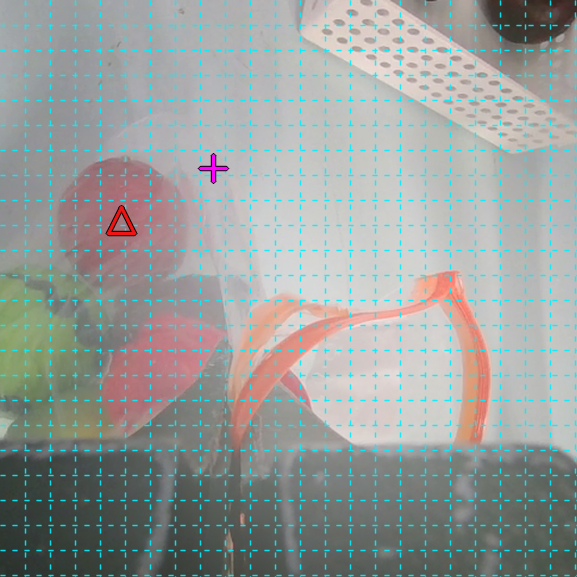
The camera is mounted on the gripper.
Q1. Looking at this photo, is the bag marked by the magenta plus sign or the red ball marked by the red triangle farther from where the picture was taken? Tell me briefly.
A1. The bag, I'd say.

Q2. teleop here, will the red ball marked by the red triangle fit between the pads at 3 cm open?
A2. no

